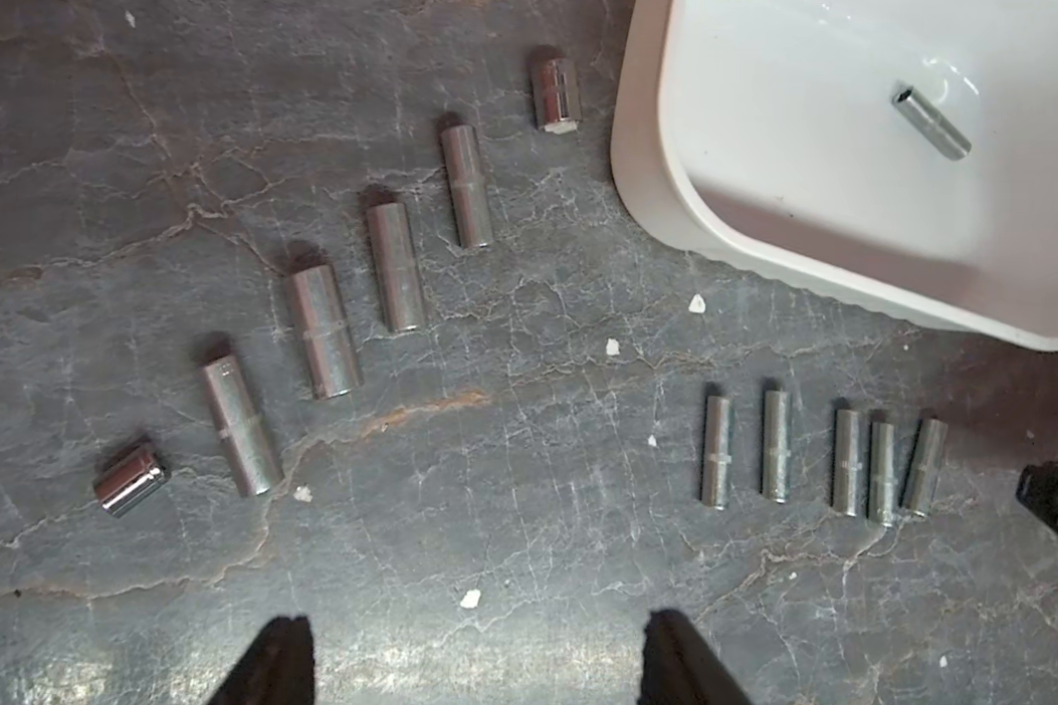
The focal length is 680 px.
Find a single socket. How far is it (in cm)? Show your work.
Position in the image: (930, 124)
Edges: (897, 89), (965, 156)
Span in the image = √((965 − 897)² + (156 − 89)²) = 95 px
Real span ≈ 5.2 cm
Depth = focal length × real span ÷ span in the image = 680 × 5.2 ÷ 95 = 37.2 cm
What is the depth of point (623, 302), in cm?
30.8
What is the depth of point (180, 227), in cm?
25.8
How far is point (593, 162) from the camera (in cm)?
31.0
